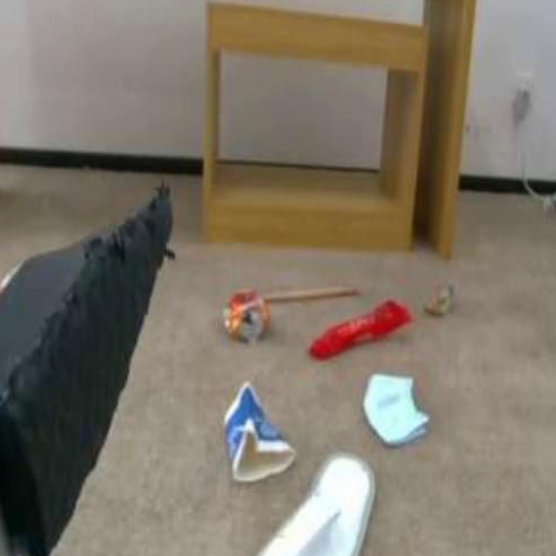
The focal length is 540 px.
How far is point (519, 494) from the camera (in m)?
0.794
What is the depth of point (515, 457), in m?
0.865
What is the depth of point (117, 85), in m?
1.912
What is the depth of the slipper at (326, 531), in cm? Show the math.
Actual size ≈ 8.9 cm
Opposite edges: (297, 510), (358, 555)
Apparent size = √((358 − 297)² + (555 − 510)²) = 76 px
Depth = focal length × actual size / apparent size = 540 × 8.9 / 76 = 63.2 cm
